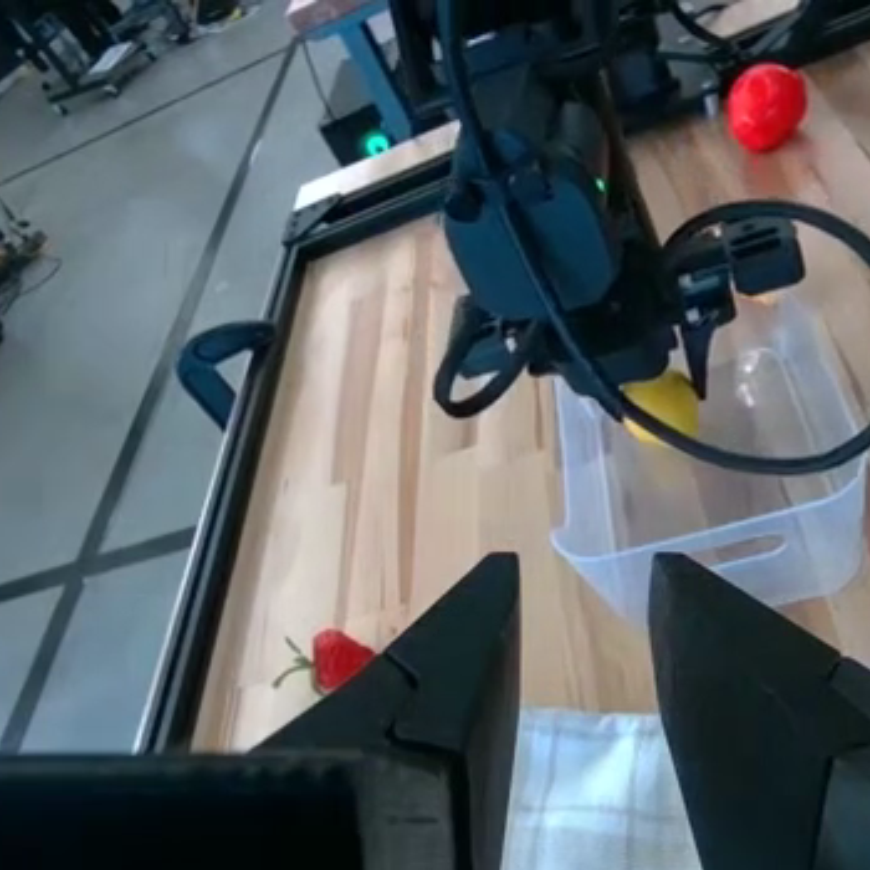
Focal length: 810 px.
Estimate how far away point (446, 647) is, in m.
0.08
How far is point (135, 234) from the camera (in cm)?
394.1
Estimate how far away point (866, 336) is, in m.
0.48
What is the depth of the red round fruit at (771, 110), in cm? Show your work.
Actual size: about 5.8 cm
Endpoints: (739, 78), (792, 131)
Size in the image = sqrt((792 - 739)^2 + (131 - 78)^2) = 75 px
Distance from the camera = focal length * actual size / size in the image = 810 * 5.8 / 75 = 62.6 cm
